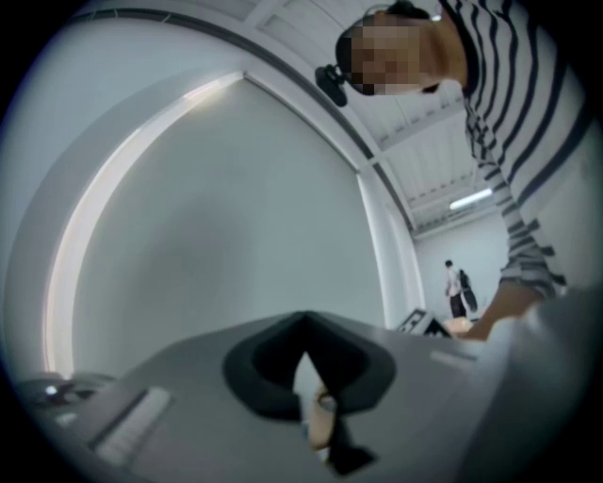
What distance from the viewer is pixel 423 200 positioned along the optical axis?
2.52m

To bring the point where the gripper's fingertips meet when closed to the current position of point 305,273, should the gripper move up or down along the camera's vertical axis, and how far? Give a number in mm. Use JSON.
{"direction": "down", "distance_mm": 71}

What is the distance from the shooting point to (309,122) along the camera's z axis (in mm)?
1109

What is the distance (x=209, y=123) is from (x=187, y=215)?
0.43 metres

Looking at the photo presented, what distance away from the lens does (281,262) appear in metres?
0.47

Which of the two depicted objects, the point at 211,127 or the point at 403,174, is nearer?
the point at 211,127

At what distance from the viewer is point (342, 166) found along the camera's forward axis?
138.5 centimetres

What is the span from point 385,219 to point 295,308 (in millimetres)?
1302

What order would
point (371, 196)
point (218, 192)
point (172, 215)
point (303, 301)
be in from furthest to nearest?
point (371, 196)
point (303, 301)
point (218, 192)
point (172, 215)

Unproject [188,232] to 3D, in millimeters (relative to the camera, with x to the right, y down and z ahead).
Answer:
(-283, -22, 294)

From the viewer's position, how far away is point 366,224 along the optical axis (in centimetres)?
128.7

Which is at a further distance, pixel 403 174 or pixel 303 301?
pixel 403 174

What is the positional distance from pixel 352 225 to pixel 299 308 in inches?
30.60

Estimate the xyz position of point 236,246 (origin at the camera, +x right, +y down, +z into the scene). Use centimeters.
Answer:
(-18.9, 1.5, 37.8)

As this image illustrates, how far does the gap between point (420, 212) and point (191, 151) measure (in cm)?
431.5

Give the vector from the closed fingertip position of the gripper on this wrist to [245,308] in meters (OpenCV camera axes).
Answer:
(-0.163, 0.126, 0.230)

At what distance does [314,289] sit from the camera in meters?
0.55

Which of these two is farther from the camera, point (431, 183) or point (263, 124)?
point (431, 183)

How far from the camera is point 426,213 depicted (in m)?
3.04

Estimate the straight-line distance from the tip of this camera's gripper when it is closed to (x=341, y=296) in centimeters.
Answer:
62.7

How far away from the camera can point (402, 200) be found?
95.29 inches

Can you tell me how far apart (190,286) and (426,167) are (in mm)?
3153

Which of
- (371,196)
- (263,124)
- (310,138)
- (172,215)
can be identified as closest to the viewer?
(172,215)

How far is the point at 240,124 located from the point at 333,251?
787mm

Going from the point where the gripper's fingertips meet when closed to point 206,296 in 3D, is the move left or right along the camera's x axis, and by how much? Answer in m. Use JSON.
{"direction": "left", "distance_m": 0.236}

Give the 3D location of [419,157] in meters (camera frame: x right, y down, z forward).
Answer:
(1.833, -1.334, 1.672)

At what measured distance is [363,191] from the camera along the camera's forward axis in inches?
61.92
